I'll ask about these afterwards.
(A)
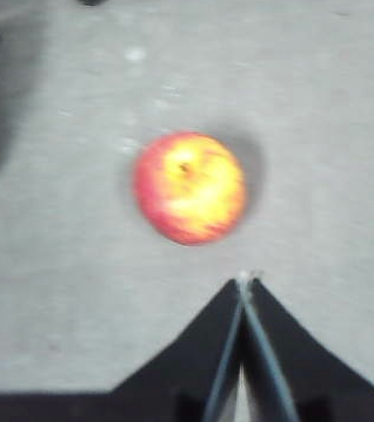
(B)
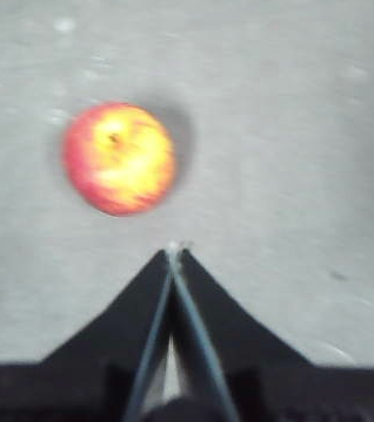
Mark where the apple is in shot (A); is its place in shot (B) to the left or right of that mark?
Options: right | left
left
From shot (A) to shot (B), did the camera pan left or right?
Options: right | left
right
